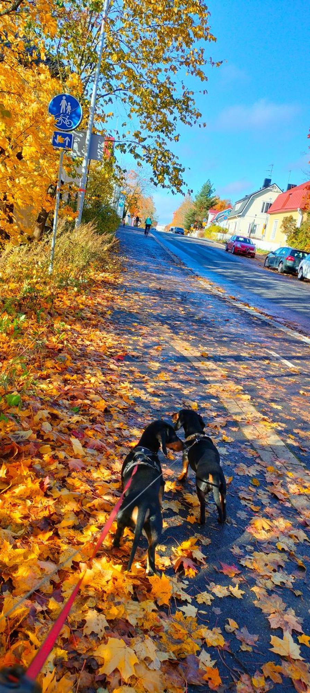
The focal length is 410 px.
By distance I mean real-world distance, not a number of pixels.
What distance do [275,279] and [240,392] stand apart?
1555 centimetres

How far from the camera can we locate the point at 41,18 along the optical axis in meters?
5.86

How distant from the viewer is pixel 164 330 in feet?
26.9

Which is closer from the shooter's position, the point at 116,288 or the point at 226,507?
the point at 226,507

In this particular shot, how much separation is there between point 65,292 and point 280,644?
23.0 ft

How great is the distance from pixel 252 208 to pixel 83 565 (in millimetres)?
68508

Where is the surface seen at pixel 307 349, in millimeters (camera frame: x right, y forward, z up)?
(3244, 8633, -63)

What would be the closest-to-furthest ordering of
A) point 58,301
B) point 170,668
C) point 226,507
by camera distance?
point 170,668 < point 226,507 < point 58,301

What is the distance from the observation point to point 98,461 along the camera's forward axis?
351cm

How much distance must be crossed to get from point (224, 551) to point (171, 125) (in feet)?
49.0

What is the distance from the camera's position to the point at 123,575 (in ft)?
8.11

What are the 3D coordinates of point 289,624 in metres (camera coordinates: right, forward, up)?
(0.80, 2.42, -1.66)

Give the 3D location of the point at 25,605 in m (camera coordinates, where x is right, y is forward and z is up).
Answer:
(-0.66, 2.06, -1.32)

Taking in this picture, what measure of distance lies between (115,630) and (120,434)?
6.77ft

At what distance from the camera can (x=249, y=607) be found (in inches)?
98.5

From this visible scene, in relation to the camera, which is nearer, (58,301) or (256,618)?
(256,618)

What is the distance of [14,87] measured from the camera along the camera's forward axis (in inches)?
227

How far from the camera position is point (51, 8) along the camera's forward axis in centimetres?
586

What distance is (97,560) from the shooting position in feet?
8.14

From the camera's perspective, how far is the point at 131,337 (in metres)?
7.24

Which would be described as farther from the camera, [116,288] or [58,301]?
[116,288]

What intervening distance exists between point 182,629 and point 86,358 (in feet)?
13.0

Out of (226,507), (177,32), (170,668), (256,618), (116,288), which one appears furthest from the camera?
(177,32)
